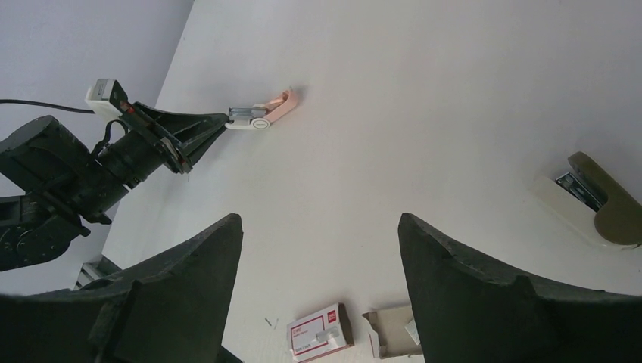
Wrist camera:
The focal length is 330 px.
At what distance from the camera does the surface at column 100, row 83 appear?
437 millimeters.
does the camera sit more than 300 millimeters from the olive-and-cream stapler near column 598, row 208
No.
Tell me the distance from the camera to the surface at column 584, row 23.
256 millimeters.
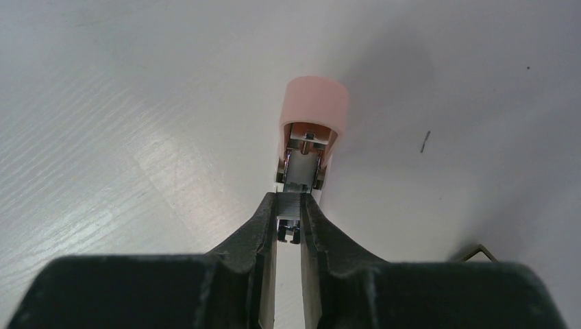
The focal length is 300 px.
At what distance from the camera does the raised pink lid near column 313, row 101 appear?
92 millimeters.
does the camera sit more than 280 millimeters from the surface at column 384, row 253
No.
Tell me the distance from the camera to the surface at column 349, row 165.
166 millimeters.
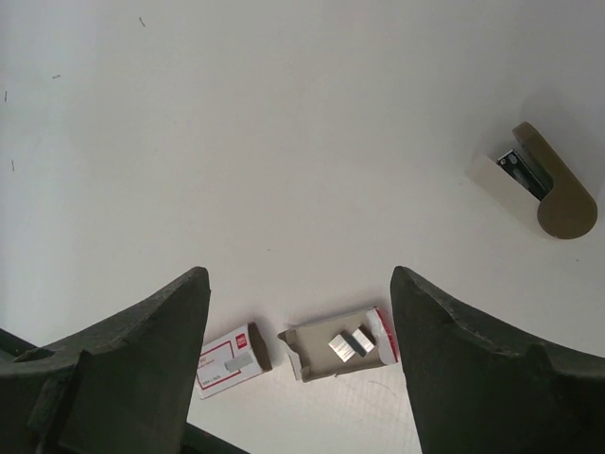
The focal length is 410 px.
At what distance from the camera does the red label near column 231, row 361 appear?
307 millimeters.
does the camera sit more than 300 millimeters from the surface at column 148, row 236
Yes.
Tell me the distance from the camera to the surface at column 498, row 112.
237 millimeters.
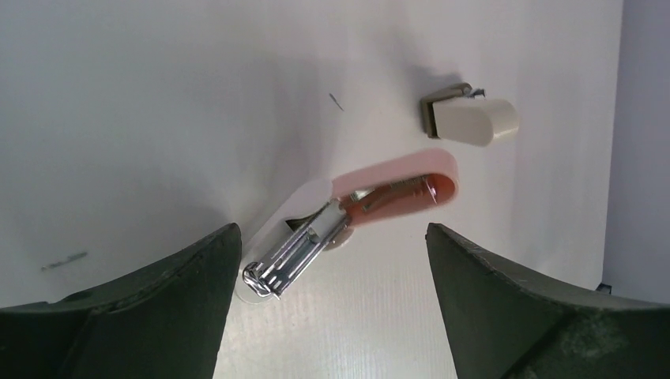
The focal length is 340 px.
At what distance from the camera does the stapler near column 396, row 186 appear?
144 millimeters.
does the camera sit more than 96 millimeters from the surface at column 354, row 79
Yes.
Tell me the distance from the camera to the surface at column 531, row 242.
394 millimeters.
